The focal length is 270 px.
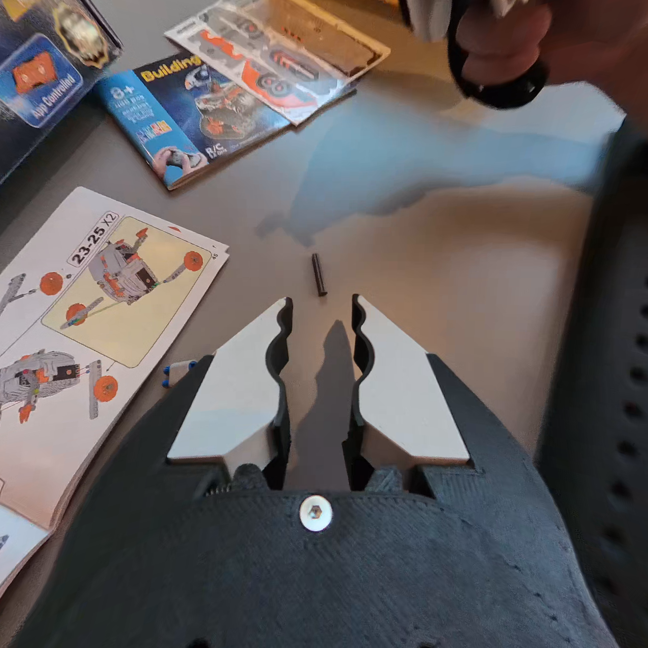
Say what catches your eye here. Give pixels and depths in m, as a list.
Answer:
- grey table (438, 287): 0.191 m
- blue leaflet (196, 115): 0.222 m
- open instruction booklet (87, 333): 0.169 m
- short black pin (319, 274): 0.185 m

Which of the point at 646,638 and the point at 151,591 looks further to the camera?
the point at 646,638

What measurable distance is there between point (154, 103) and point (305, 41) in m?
0.152

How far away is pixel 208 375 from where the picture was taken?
8.6 cm

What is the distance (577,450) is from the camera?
0.147 m

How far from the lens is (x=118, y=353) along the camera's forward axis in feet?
0.544

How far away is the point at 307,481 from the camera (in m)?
0.154

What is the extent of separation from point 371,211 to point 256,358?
0.161 m

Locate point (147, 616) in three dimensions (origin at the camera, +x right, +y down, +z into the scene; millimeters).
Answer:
(-25, 42, 39)

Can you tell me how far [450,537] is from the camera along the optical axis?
47 mm

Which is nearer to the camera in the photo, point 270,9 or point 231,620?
point 231,620

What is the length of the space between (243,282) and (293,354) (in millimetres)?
61

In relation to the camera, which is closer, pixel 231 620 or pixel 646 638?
pixel 231 620

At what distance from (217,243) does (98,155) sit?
0.411ft

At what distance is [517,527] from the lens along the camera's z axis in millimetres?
51

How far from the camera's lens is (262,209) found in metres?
0.204

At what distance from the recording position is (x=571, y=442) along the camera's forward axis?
0.493 feet

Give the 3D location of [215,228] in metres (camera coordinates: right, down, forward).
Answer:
(-0.079, -0.070, 0.198)
